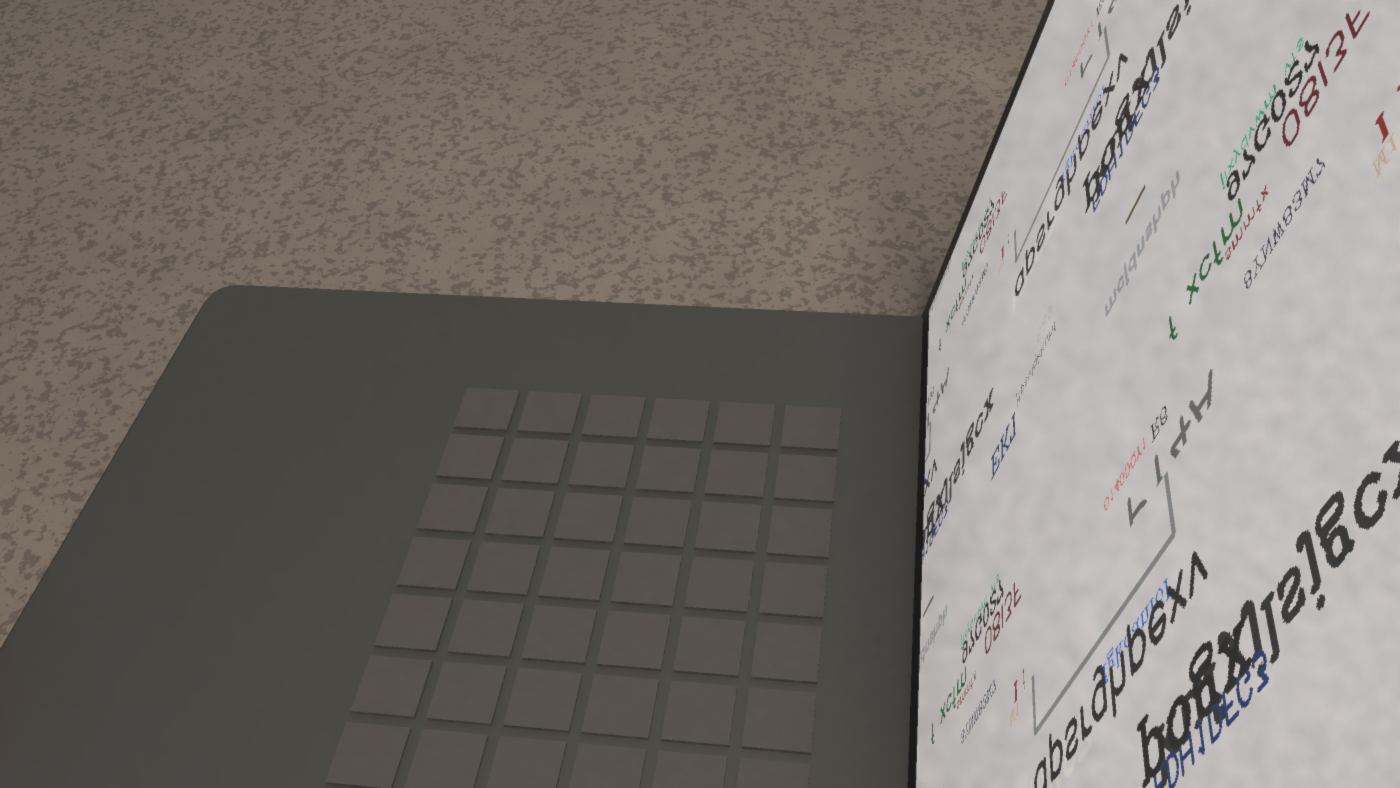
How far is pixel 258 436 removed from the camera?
398 mm

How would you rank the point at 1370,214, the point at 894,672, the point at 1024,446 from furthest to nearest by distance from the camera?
the point at 894,672 → the point at 1024,446 → the point at 1370,214

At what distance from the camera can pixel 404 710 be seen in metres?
0.33

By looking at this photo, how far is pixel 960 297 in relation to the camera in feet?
1.20

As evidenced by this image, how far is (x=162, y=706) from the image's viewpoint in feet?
1.10

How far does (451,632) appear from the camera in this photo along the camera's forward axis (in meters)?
0.34

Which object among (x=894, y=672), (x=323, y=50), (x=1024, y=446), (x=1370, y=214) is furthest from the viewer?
(x=323, y=50)

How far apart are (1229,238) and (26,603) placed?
12.89 inches

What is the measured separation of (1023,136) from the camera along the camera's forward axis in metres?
0.33

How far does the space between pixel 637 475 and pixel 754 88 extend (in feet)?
0.70

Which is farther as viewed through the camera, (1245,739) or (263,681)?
(263,681)

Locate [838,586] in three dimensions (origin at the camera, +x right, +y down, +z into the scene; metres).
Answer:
(0.035, 0.049, 0.348)

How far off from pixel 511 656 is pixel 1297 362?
223mm

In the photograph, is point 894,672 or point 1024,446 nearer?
point 1024,446

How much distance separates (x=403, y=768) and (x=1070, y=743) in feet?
0.56

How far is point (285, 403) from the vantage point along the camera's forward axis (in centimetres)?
40.7

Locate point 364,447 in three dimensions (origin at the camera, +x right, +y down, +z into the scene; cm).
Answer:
(-9.6, 1.5, 39.2)

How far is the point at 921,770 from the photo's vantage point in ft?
0.97

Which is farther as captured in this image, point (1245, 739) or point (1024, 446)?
point (1024, 446)

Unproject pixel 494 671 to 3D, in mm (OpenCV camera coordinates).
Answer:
(-50, 68, 335)

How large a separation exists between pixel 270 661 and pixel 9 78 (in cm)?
35.7

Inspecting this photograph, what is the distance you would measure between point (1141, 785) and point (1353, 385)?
63 mm

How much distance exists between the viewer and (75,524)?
378 mm
